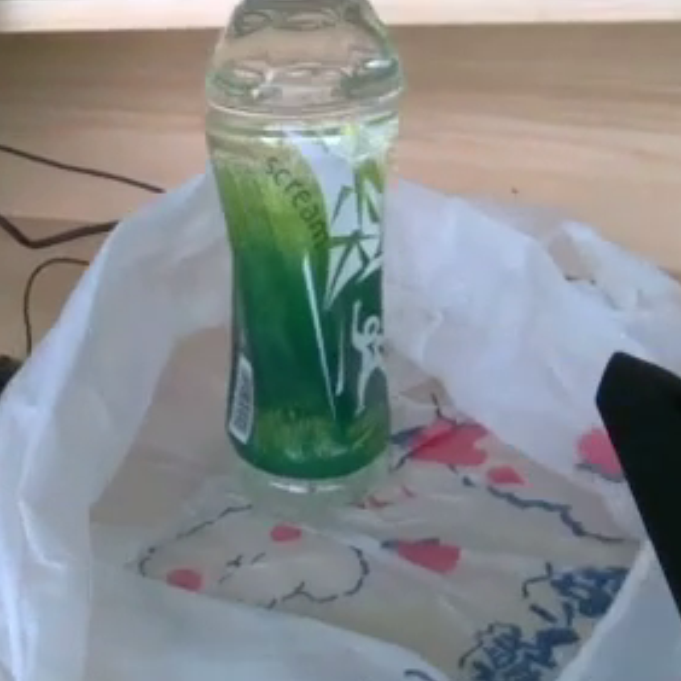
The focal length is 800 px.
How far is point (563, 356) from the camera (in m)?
0.34
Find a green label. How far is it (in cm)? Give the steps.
Pixel: (307, 247)
Endpoints: (235, 305), (379, 297)
Apparent size = √((379 − 235)² + (305 − 297)²) = 144 px
Real size ≈ 5.2 cm
Distance from the camera = focal length × real size ÷ apparent size = 800 × 5.2 ÷ 144 = 28.9 cm
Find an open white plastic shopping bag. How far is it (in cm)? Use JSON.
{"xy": [486, 633], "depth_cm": 26.8}
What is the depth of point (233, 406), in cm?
32.3
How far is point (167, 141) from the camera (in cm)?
56.7
